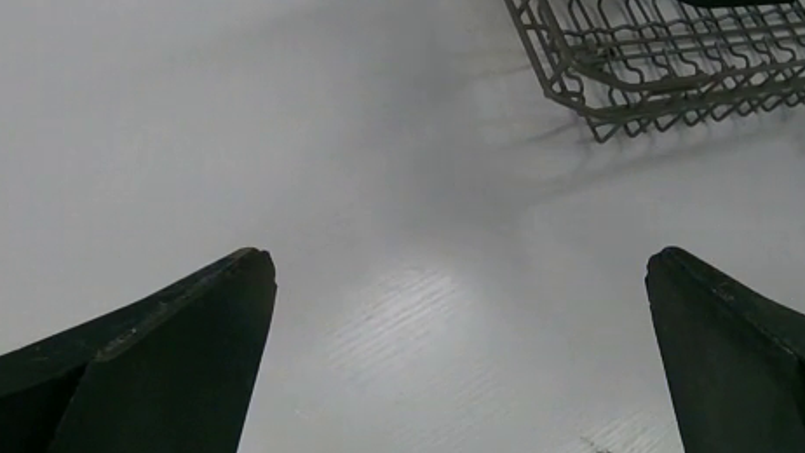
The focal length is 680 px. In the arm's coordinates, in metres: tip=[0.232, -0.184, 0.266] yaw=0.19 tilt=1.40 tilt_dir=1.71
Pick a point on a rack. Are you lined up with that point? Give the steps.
Rack: at (643, 61)
Going straight down, the gripper lands at: (333, 435)
Error right in the picture ≈ 0.215 m
Error up in the picture ≈ 0.294 m
Picture right, in the arm's axes = (cos(yaw), sin(yaw)) = (cos(0.19), sin(0.19)) = (0.982, 0.189)
Picture up, in the arm's axes = (-sin(yaw), cos(yaw)) = (-0.189, 0.982)
Move = error right × picture right + error up × picture up = 0.215 × (0.982, 0.189) + 0.294 × (-0.189, 0.982) = (0.156, 0.329) m
Target = tip + move = (0.232, -0.184) + (0.156, 0.329) = (0.388, 0.145) m
Distance to move = √(0.156² + 0.329²) = 0.364 m
Lined up (within 0.02 m)? 0.364 ≥ 0.02, so no
